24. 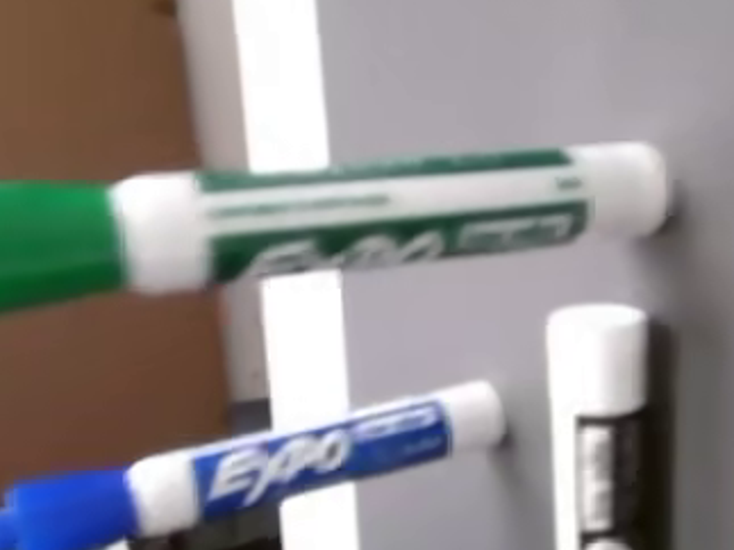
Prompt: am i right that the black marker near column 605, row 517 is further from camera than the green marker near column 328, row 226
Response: Yes

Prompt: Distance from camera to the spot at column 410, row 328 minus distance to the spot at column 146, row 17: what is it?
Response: Roughly -34.6 cm

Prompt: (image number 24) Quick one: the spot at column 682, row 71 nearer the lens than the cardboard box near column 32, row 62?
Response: Yes

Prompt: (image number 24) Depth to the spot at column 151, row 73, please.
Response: Roughly 60.8 cm

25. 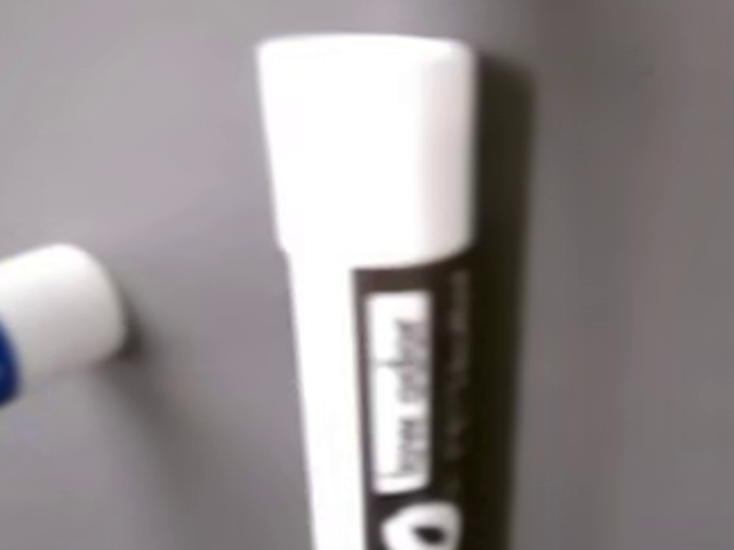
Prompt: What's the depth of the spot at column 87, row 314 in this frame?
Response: Roughly 11.7 cm

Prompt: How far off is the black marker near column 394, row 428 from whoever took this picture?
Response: Roughly 7.4 cm

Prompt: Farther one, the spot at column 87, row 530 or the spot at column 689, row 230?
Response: The spot at column 87, row 530

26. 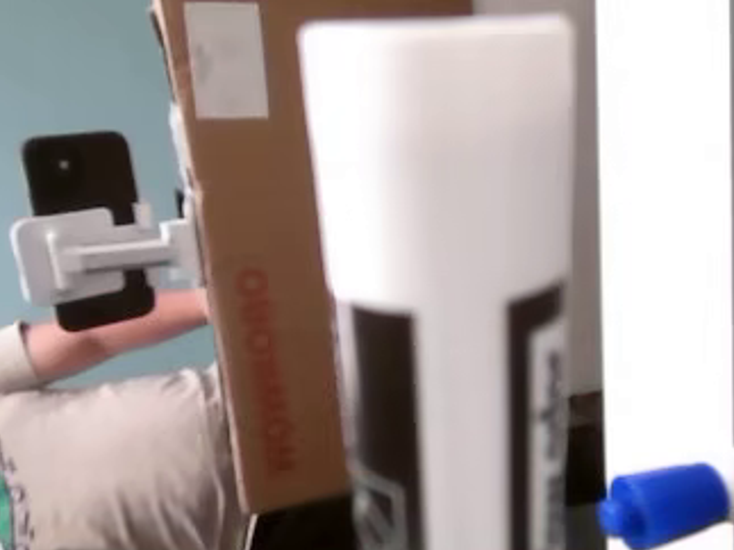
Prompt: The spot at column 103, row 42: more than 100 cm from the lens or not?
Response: Yes

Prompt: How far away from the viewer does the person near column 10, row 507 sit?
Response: Roughly 106.4 cm

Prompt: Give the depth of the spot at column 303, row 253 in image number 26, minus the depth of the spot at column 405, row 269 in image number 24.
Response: 36.6 cm

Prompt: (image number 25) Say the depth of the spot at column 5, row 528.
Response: Roughly 17.0 cm

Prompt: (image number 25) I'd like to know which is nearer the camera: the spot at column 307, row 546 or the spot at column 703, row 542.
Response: The spot at column 703, row 542

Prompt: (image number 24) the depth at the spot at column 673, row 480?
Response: Roughly 14.5 cm

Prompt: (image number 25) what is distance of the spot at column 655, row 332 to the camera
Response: Roughly 7.2 cm

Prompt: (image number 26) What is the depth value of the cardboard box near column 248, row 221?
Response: Roughly 60.8 cm

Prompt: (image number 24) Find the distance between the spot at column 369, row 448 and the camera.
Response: Roughly 19.1 cm

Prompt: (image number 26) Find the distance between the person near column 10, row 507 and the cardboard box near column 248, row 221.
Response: Roughly 66.9 cm

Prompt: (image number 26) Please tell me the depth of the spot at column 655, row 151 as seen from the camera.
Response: Roughly 34.7 cm

